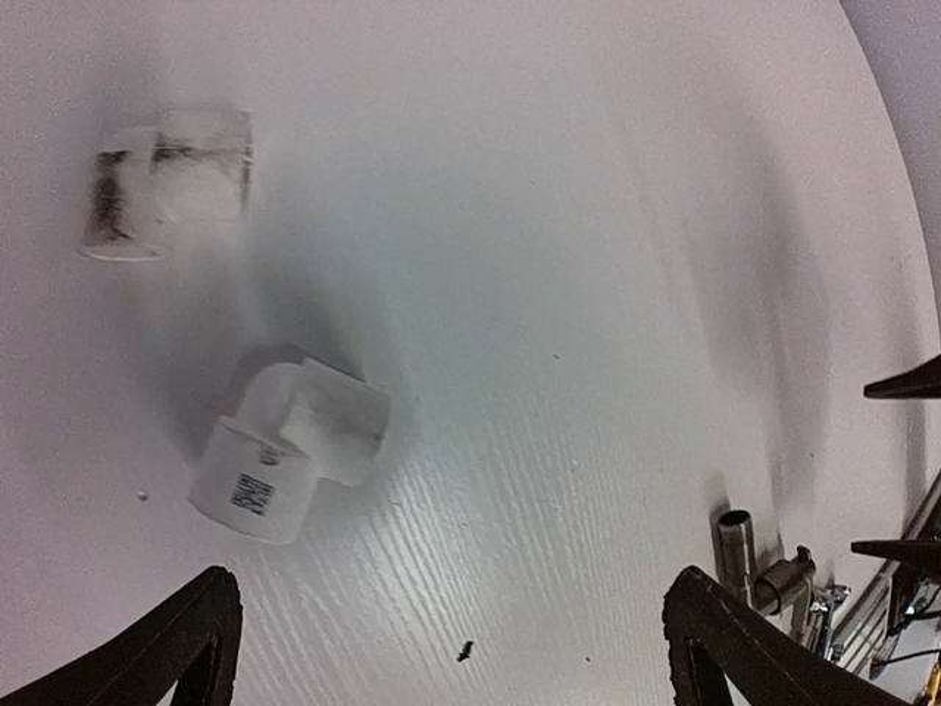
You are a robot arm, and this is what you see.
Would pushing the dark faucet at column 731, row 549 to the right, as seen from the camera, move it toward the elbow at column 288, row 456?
no
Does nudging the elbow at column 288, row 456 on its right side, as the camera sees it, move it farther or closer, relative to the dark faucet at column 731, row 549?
farther
